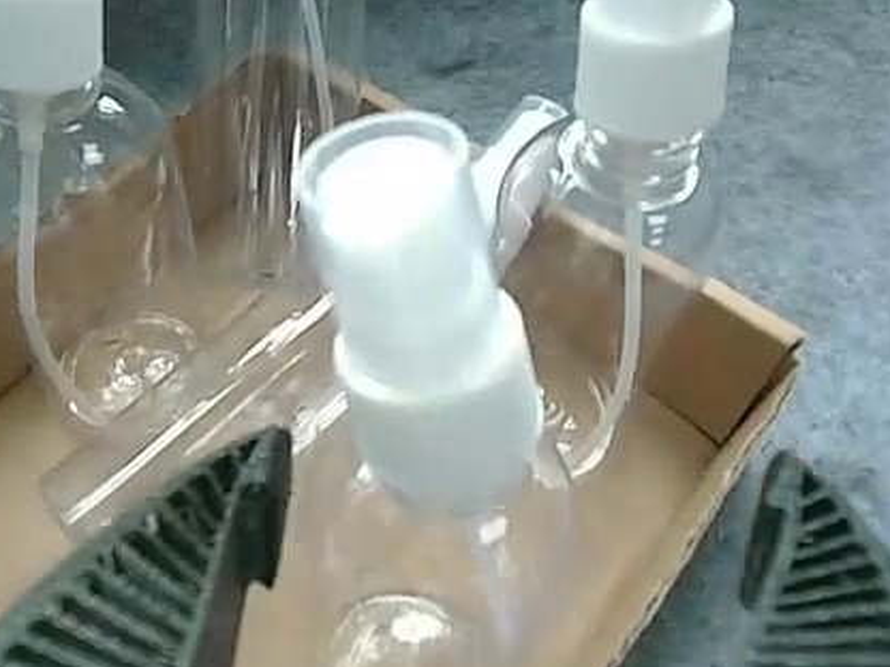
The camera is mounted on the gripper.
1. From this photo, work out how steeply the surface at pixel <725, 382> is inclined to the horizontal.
about 83°
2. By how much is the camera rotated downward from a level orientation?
about 56°
